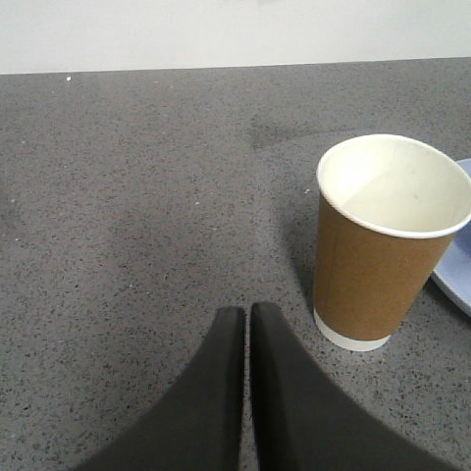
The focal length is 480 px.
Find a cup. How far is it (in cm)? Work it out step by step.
Pixel: (397, 198)
Opposite edges: (314, 309), (426, 144)
Apparent size = √((426 − 314)² + (309 − 144)²) = 199 px
Physical size ≈ 13.0 cm
Depth = focal length × physical size / apparent size = 480 × 13.0 / 199 = 31.4 cm
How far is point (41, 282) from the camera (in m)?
0.37
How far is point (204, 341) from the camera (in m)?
0.09
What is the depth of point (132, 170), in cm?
47.9
